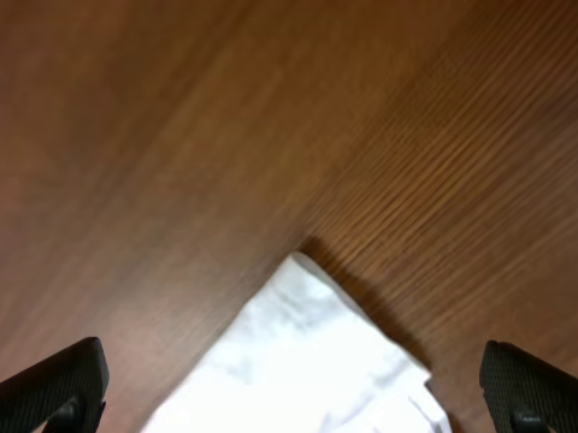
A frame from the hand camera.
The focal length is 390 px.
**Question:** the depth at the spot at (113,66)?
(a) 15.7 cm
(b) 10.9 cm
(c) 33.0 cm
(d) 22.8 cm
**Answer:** (d) 22.8 cm

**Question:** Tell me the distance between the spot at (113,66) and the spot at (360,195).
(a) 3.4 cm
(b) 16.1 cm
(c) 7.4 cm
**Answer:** (b) 16.1 cm

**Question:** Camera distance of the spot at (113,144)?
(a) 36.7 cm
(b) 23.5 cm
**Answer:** (b) 23.5 cm

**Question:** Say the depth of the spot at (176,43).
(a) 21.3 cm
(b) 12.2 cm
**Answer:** (a) 21.3 cm

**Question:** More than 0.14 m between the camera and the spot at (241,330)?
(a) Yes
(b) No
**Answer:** (a) Yes

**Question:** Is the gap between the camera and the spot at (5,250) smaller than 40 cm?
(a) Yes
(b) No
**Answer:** (a) Yes

